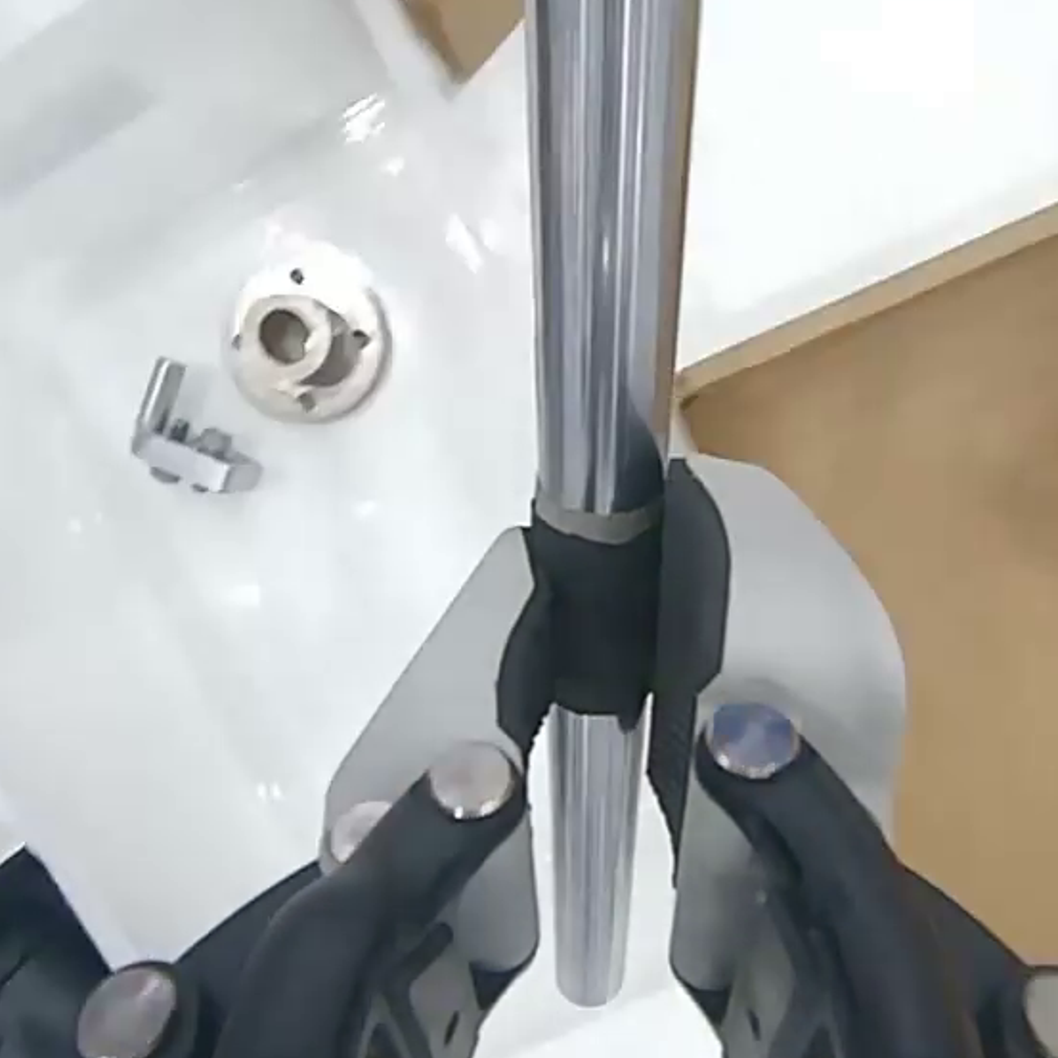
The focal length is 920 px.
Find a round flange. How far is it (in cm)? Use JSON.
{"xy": [307, 339], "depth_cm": 32.5}
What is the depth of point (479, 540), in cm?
33.6
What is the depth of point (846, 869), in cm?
7.5
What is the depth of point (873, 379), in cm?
33.0
